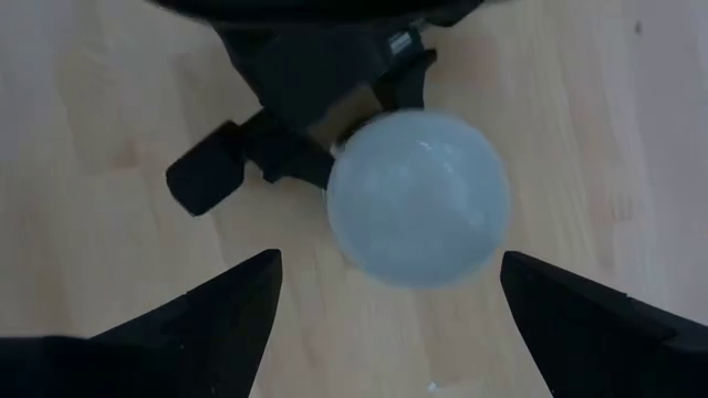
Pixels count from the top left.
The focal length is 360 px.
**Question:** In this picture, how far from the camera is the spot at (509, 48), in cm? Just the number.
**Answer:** 24.1

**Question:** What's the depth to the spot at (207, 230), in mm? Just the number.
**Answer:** 262

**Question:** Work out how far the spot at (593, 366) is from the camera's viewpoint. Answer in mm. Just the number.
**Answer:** 69

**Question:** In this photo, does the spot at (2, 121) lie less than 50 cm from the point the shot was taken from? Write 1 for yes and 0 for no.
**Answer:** 1

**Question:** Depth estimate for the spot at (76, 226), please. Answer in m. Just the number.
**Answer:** 0.268

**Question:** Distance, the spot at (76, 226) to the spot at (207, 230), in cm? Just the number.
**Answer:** 10.2

